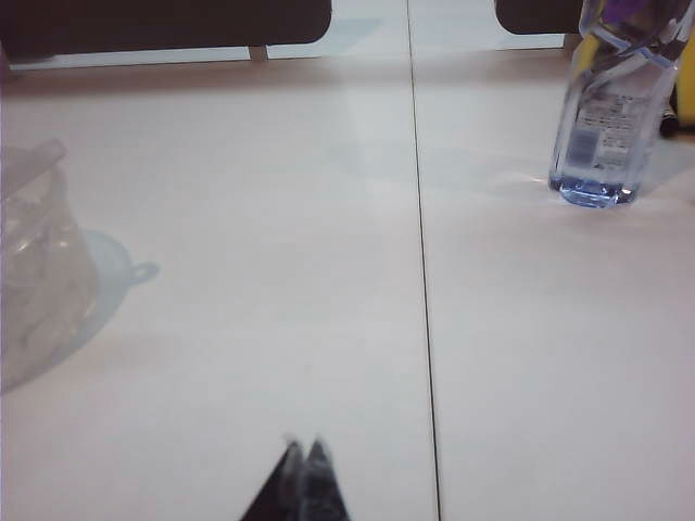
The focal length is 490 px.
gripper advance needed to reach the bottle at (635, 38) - 0.26 meters
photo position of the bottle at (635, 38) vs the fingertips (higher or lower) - higher
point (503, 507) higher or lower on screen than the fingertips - lower
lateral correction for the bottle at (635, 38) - right
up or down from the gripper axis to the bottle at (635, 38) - up
